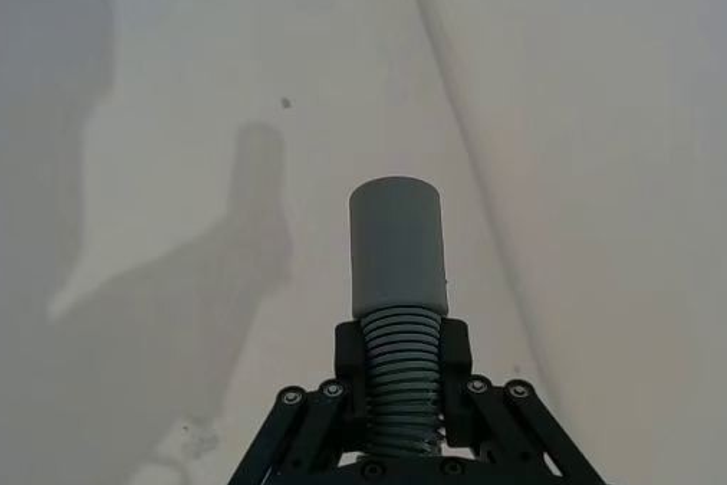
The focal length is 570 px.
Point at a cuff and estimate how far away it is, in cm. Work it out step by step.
Position in the image: (401, 246)
Endpoints: (395, 177), (400, 305)
Size in the image = √((400 − 395)² + (305 − 177)²) = 128 px
Actual size ≈ 3.9 cm
Distance from the camera = focal length × actual size ÷ size in the image = 570 × 3.9 ÷ 128 = 17.4 cm
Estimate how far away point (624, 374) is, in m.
0.434
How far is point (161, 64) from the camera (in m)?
0.247
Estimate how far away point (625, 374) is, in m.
0.433
